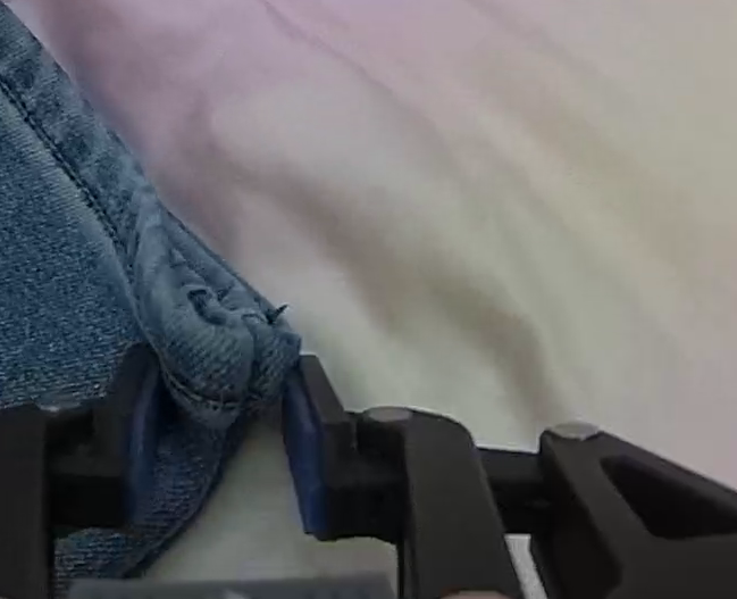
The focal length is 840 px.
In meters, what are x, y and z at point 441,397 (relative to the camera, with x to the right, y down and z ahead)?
(0.015, 0.020, 0.170)

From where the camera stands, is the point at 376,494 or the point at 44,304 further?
the point at 44,304

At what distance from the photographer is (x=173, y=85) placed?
7.88 inches

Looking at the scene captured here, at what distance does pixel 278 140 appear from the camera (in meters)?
0.193

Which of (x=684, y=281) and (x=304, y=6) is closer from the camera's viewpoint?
(x=684, y=281)

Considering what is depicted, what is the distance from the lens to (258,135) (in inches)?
7.63

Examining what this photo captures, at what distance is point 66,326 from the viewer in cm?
16.2

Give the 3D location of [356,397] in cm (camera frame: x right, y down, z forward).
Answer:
(-0.2, 1.9, 16.9)

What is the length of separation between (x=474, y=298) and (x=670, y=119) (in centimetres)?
6.3

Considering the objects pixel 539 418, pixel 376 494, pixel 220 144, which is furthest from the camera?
pixel 220 144

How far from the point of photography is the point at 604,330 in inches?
6.75

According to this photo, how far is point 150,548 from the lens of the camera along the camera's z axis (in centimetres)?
14.6

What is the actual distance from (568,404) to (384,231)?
54mm

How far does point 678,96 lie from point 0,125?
159 mm

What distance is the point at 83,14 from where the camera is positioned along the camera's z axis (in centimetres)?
20.6

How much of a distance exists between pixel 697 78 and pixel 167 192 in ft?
0.422

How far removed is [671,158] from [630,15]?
0.132ft

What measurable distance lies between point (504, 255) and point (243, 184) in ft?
0.198

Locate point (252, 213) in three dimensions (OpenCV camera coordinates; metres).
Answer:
(-0.026, -0.019, 0.186)

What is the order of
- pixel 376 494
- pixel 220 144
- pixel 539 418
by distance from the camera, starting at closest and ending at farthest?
pixel 376 494, pixel 539 418, pixel 220 144

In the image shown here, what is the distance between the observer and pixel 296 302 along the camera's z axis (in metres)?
0.177

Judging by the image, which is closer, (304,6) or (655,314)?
(655,314)

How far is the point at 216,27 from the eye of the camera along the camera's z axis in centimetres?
20.5
